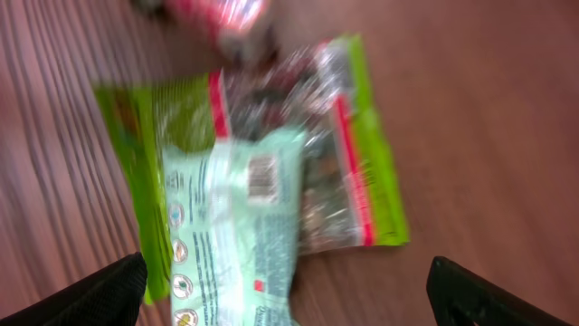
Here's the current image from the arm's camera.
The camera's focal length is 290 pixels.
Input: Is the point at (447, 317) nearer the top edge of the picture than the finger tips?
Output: No.
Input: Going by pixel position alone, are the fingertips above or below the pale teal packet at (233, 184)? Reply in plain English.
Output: In the image, the fingertips are below the pale teal packet at (233, 184).
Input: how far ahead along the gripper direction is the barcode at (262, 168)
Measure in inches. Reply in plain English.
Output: The remaining forward travel before the fingers are even with the barcode at (262, 168) is 2.6 in.
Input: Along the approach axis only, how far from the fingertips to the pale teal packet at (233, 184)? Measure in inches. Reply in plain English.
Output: For the fingertips to be even with the pale teal packet at (233, 184), the arm must advance 2.4 in.
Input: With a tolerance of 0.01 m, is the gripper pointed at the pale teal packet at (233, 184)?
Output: no
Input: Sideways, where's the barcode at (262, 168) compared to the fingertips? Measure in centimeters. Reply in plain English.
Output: Centering the tool tip on the barcode at (262, 168) calls for a sideways translation of 1.3 cm left.
